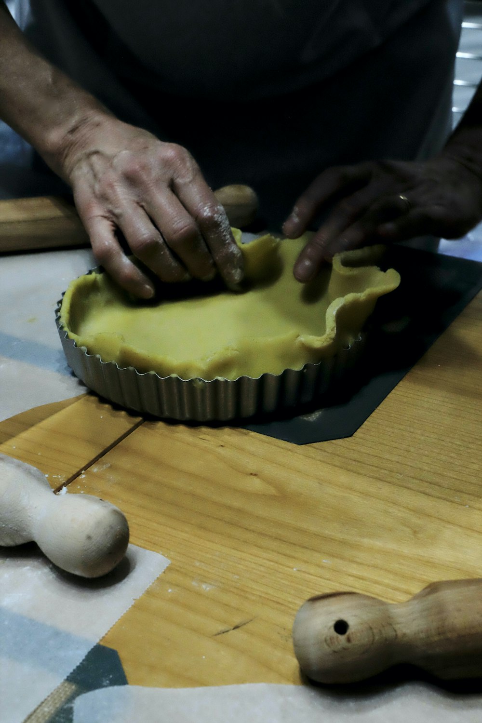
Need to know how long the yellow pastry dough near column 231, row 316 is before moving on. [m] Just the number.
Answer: 0.242
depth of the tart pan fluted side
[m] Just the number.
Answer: 0.691
